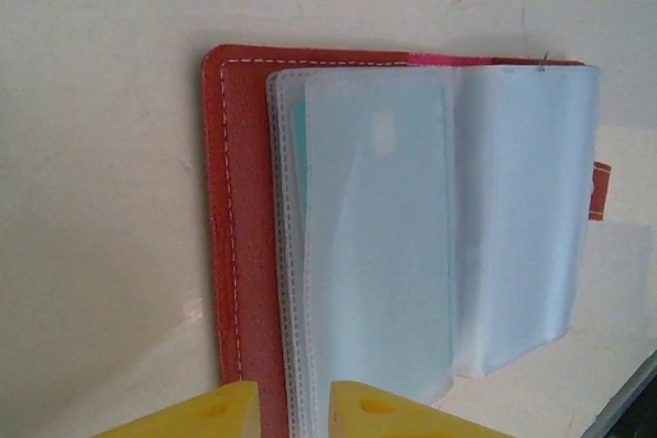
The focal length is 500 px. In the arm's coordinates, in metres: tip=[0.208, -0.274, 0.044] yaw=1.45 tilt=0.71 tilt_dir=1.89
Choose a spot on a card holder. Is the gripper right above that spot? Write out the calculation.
Card holder: pixel (241, 231)
Going straight down, the gripper lands at: (225, 359)
Gap right in the picture ≈ 0.005 m
Gap up in the picture ≈ 0.029 m
Picture right, in the arm's axes = (cos(yaw), sin(yaw)) = (cos(1.45), sin(1.45)) = (0.121, 0.993)
Picture up, in the arm's axes = (-sin(yaw), cos(yaw)) = (-0.993, 0.121)
Move = gap right × picture right + gap up × picture up = 0.005 × (0.121, 0.993) + 0.029 × (-0.993, 0.121) = (-0.028, 0.008) m
Target = tip + move = (0.208, -0.274) + (-0.028, 0.008) = (0.180, -0.266) m
Distance to move = √((-0.028)² + 0.008²) = 0.029 m
Lined up (within 0.02 m)? 0.029 ≥ 0.02, so no
